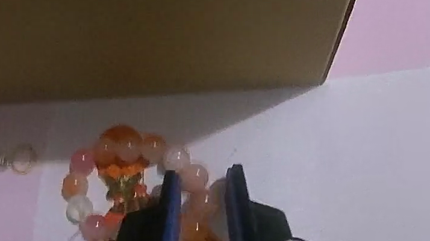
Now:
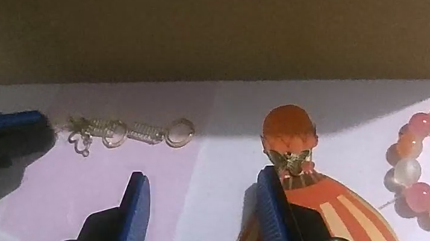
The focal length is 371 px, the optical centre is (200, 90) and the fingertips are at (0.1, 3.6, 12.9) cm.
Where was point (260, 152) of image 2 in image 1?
[96, 176]
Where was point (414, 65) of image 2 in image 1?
[255, 76]
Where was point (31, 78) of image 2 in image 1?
out of view
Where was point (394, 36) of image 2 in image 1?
[235, 48]
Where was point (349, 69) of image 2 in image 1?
[191, 83]
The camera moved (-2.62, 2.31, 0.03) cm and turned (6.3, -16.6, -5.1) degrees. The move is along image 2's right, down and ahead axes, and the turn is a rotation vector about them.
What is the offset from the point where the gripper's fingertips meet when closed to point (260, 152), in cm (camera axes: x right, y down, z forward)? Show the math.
Same point in image 1: (96, 176)
Lens distortion: too large to triangulate
Estimated depth ≈ 13.9 cm
Right of the camera = (x − centre x) × depth / focal length = (260 − 200) × 13.9 / 371 = 2.2 cm
Down from the camera = (y − centre y) × depth / focal length = (152 − 90) × 13.9 / 371 = 2.3 cm
Offset = (right, down, depth) − fingertips = (2.2, 2.3, 13.9) − (0.1, 3.6, 12.9) = (2.1, -1.3, 1.0) cm
Is that point where the fingertips would close? maybe
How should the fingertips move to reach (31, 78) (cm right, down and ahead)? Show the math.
Same point in image 1: out of view, so can't triangulate
Estimated depth ≈ 20.2 cm
Right of the camera ≈ -9.9 cm
Down from the camera ≈ -0.7 cm
Offset = (right, down, depth) − fingertips = (-9.9, -0.7, 20.2) − (0.1, 3.6, 12.9) = (-10.0, -4.3, 7.3) cm
Is that point where the fingertips would close? no
